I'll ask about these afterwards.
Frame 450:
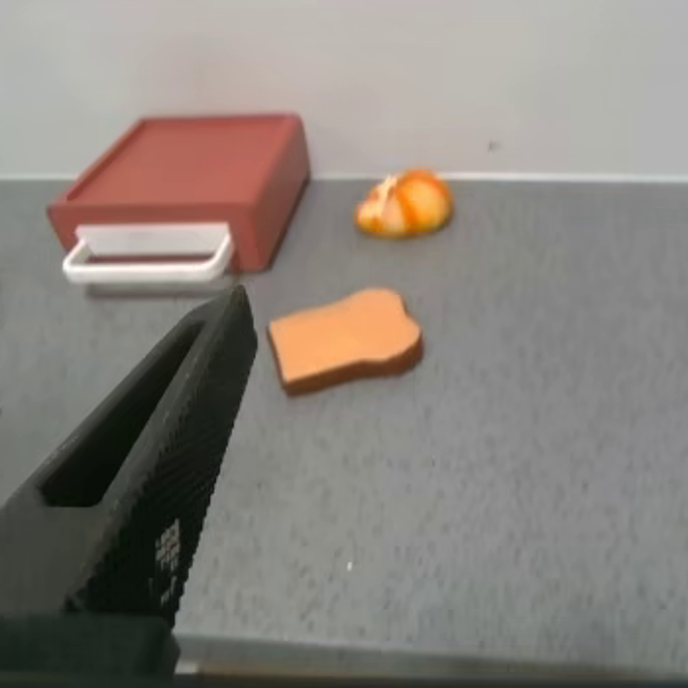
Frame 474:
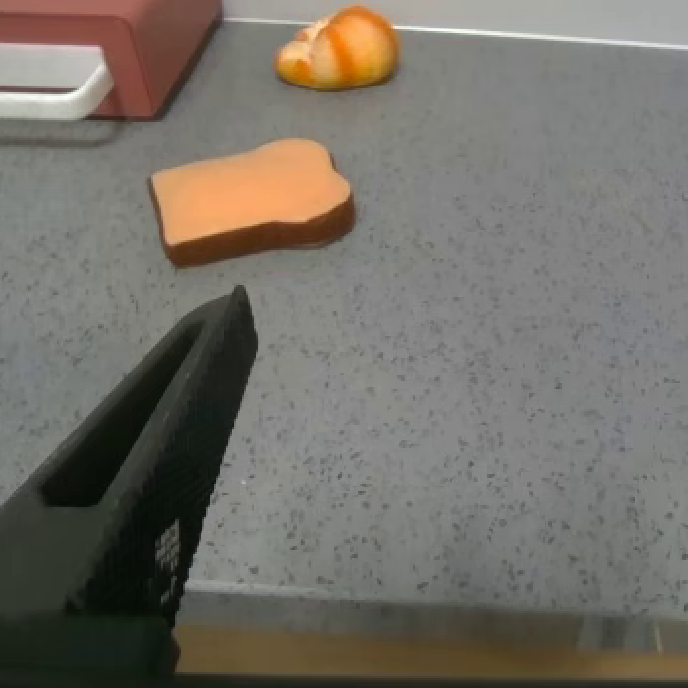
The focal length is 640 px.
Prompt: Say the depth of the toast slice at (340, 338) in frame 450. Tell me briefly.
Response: Approximately 521 millimetres.

